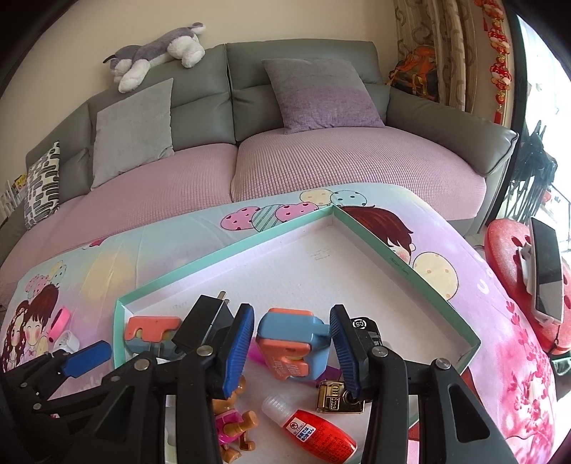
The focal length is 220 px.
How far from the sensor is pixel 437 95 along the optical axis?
735 millimetres

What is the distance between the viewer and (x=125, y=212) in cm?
40.9

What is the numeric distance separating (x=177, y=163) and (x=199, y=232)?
1.450 feet

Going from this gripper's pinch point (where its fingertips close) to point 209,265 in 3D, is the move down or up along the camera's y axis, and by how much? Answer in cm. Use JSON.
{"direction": "up", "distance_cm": 2.2}

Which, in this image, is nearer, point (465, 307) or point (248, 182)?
point (465, 307)

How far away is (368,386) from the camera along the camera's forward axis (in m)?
0.062

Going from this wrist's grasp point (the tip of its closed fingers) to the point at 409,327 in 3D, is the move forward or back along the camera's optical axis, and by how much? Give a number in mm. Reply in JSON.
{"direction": "forward", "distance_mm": 45}

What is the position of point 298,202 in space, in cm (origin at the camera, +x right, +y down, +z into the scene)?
(1.4, -7.8, 33.8)

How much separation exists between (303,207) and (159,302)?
236 millimetres

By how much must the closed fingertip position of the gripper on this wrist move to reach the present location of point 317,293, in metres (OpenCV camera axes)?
(0.026, 0.004, 0.084)

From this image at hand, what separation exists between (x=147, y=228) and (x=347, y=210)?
341 mm

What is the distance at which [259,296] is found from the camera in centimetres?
21.7

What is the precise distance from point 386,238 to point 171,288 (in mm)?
261

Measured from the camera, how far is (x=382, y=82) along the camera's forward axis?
2.700 ft

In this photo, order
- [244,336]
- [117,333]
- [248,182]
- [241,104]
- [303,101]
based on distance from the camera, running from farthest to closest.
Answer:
1. [241,104]
2. [303,101]
3. [248,182]
4. [117,333]
5. [244,336]

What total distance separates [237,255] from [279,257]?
0.048m

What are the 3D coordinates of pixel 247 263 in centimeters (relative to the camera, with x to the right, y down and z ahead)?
(-4.9, 1.4, 25.0)

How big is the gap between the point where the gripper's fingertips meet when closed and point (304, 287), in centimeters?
9.1

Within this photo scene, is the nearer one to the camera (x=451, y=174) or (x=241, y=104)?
(x=451, y=174)

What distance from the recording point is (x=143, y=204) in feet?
1.385

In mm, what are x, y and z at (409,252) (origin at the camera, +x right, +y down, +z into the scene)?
(142, 1, 233)

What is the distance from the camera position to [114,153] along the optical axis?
1.887 feet

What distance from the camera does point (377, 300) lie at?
0.654ft

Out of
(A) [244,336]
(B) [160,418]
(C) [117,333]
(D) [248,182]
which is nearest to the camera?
(B) [160,418]

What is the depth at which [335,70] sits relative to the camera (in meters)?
0.648

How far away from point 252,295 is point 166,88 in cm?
94.9

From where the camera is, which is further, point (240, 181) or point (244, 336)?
point (240, 181)
